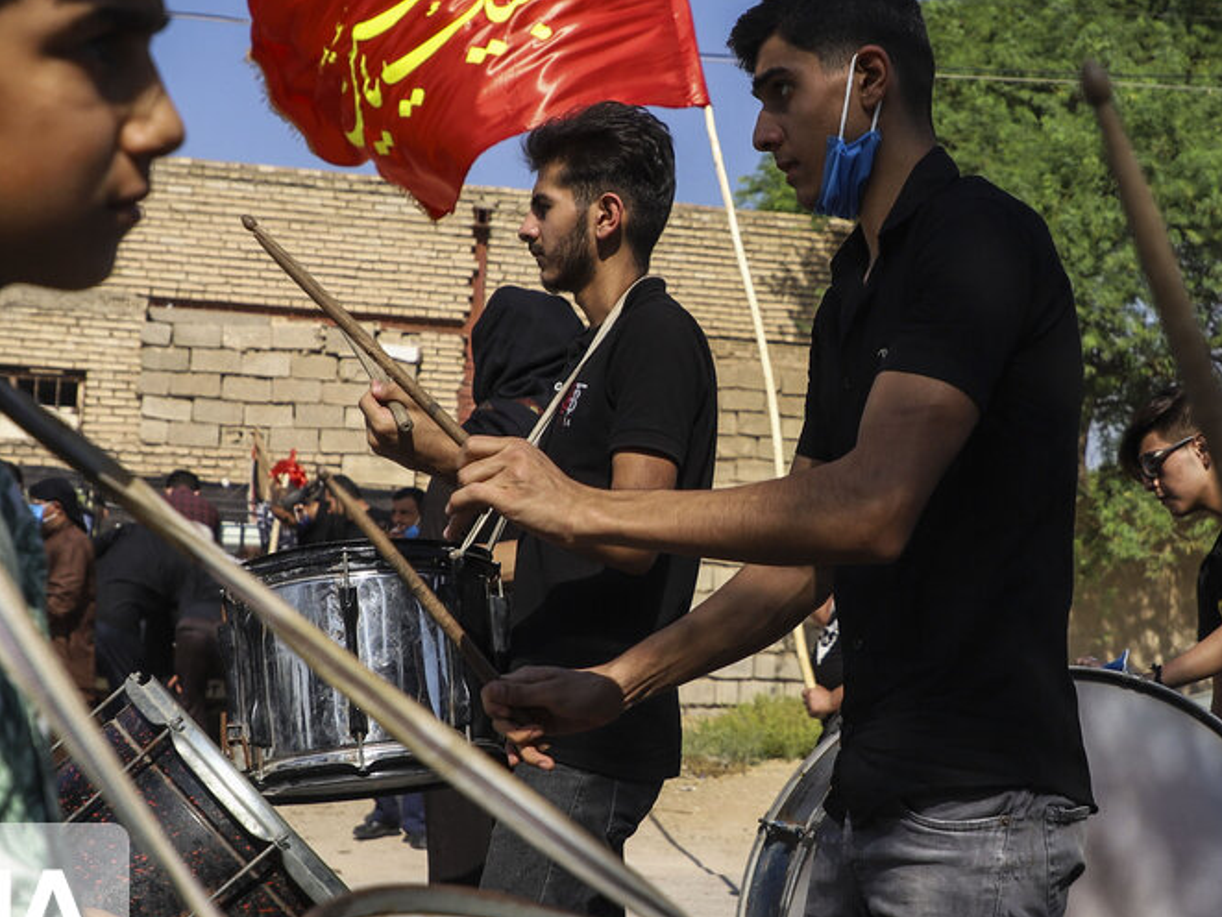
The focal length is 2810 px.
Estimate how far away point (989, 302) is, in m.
2.213
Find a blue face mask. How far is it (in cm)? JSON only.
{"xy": [849, 161], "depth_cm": 241.2}
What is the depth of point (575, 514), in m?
2.300
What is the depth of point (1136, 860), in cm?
297.0
